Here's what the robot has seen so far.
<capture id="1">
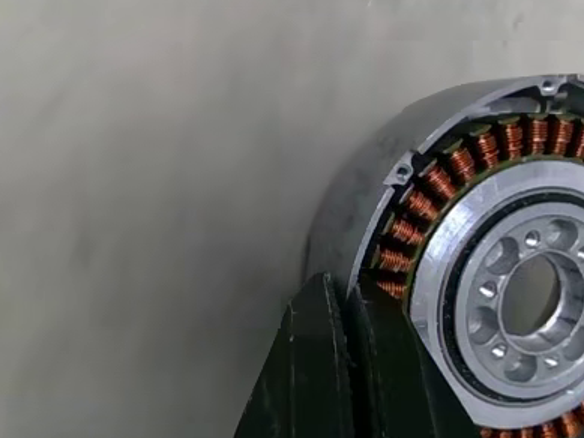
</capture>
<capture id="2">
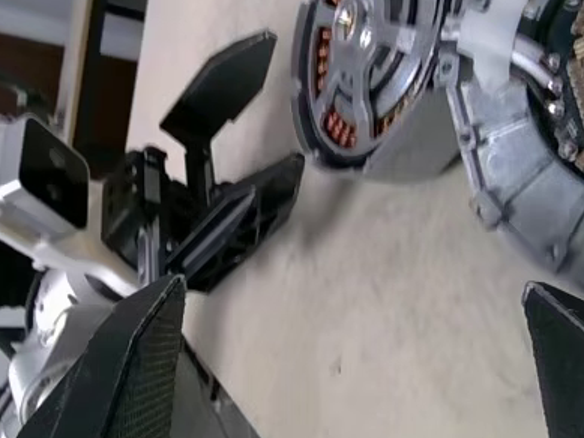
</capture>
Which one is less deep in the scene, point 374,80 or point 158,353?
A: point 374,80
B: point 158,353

B

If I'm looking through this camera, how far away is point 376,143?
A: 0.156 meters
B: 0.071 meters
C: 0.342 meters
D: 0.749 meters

A

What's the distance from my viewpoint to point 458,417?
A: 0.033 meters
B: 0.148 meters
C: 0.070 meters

B

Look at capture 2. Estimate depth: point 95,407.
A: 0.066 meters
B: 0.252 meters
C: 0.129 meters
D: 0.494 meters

A

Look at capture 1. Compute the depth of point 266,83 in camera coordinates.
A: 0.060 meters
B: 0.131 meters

B

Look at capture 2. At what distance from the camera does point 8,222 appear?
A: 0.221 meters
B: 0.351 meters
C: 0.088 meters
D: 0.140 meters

A

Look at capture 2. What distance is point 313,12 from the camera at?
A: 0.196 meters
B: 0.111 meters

A

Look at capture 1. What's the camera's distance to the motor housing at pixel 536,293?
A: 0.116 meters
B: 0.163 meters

A

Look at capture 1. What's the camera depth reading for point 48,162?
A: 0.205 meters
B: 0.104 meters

B

